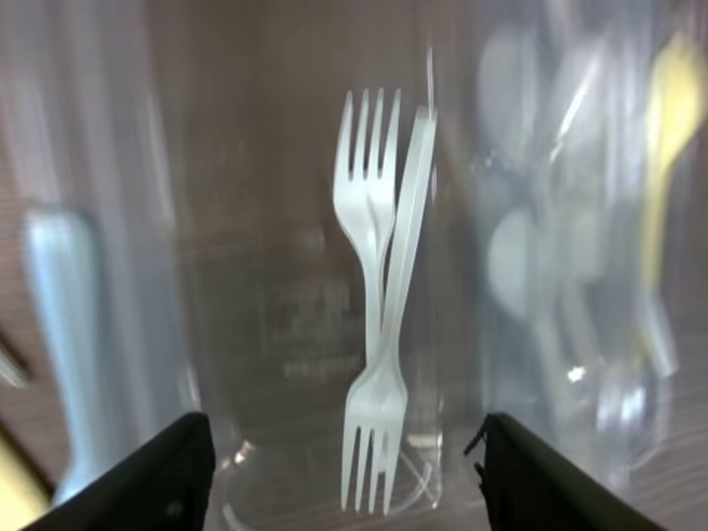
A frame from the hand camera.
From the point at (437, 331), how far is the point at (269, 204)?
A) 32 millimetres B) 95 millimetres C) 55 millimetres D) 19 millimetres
B)
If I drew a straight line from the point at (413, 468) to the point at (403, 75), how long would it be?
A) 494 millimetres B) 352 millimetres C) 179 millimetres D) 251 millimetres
C)
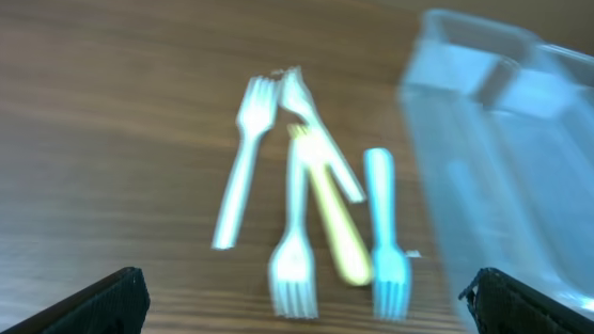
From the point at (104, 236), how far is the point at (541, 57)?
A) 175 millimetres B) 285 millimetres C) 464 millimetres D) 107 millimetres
C)
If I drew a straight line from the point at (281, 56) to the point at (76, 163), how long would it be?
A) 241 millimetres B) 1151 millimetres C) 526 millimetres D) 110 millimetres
A)
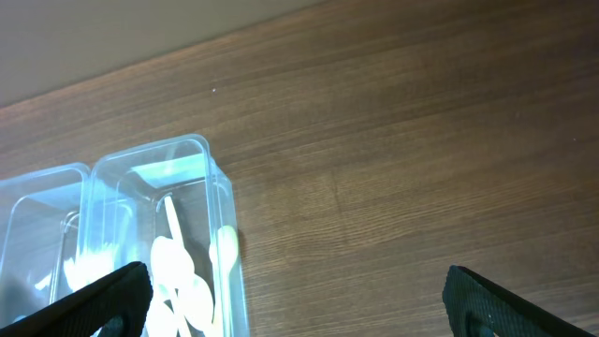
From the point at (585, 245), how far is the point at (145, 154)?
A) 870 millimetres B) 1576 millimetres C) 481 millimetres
C)
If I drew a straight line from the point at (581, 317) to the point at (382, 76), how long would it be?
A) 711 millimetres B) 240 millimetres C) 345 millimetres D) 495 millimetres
C)
